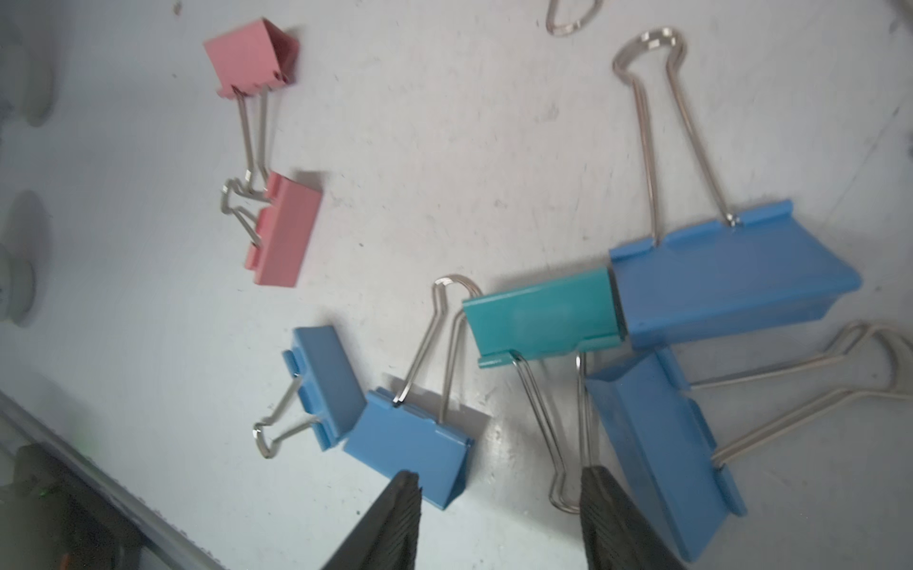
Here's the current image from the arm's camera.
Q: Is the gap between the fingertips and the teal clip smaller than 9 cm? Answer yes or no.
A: yes
